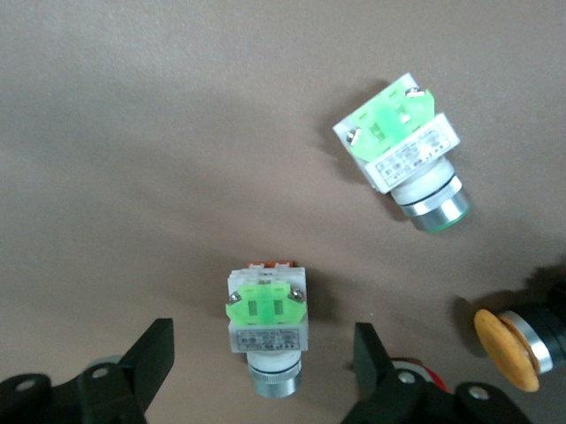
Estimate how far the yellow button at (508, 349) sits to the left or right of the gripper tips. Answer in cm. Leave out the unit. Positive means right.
11.1
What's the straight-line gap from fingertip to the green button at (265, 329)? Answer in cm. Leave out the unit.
1.6
